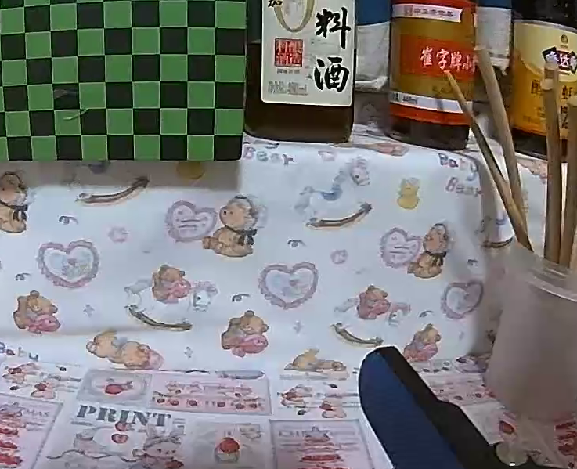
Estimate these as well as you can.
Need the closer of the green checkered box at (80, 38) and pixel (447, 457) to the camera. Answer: Pixel (447, 457)
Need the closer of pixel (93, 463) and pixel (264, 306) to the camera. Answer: Pixel (93, 463)
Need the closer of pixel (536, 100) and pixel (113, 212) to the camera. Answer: Pixel (113, 212)
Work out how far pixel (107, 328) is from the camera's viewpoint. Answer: Approx. 0.276 m
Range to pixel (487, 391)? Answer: Approx. 0.303 m
